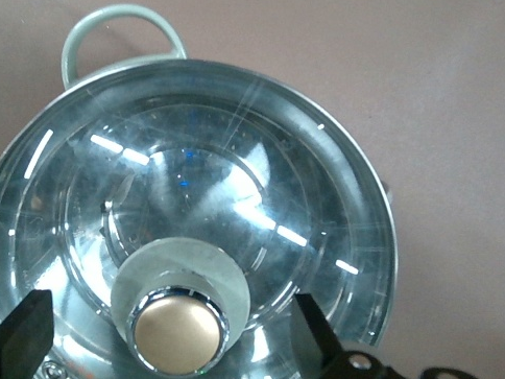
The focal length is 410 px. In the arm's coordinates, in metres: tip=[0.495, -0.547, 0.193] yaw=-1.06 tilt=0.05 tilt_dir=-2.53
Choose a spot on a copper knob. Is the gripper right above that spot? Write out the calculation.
Copper knob: pixel (179, 327)
Where the gripper would land: (174, 298)
Offset right in the image ≈ 0.003 m
Offset up in the image ≈ -0.013 m
Image right, in the arm's axes = (cos(yaw), sin(yaw)) = (cos(-1.06), sin(-1.06)) = (0.489, -0.872)
Image up, in the arm's axes = (-sin(yaw), cos(yaw)) = (0.872, 0.489)
Move = offset right × image right + offset up × image up = 0.003 × (0.489, -0.872) + (-0.013) × (0.872, 0.489) = (-0.010, -0.009) m
Target = tip + move = (0.495, -0.547) + (-0.010, -0.009) = (0.485, -0.556) m
Distance to move = √((-0.010)² + (-0.009)²) = 0.013 m
Lined up (within 0.02 m)? 0.013 < 0.02, so yes
